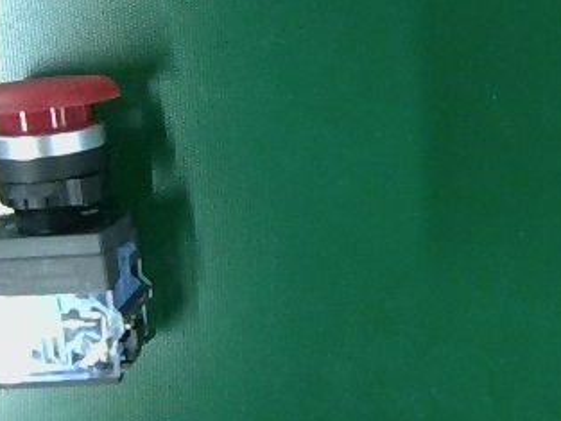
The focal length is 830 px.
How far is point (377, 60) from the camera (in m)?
0.23
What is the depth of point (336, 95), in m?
0.24
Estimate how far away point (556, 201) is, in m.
0.24
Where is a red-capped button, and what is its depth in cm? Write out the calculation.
Pixel: (47, 104)
Opposite edges: (37, 77), (41, 133)
Span in pixels = √((41 - 37)² + (133 - 77)²) = 56 px
Real span ≈ 1.5 cm
Distance from the camera = focal length · real span / span in pixels = 830 · 1.5 / 56 = 22.2 cm
